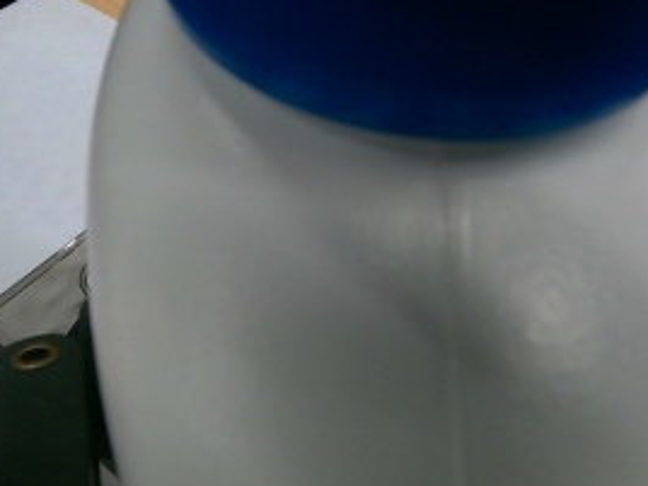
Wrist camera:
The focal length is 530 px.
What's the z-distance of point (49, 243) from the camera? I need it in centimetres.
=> 26.3
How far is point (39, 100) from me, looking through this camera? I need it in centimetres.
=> 31.9
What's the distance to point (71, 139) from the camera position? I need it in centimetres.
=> 30.4
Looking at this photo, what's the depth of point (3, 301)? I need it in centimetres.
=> 16.4
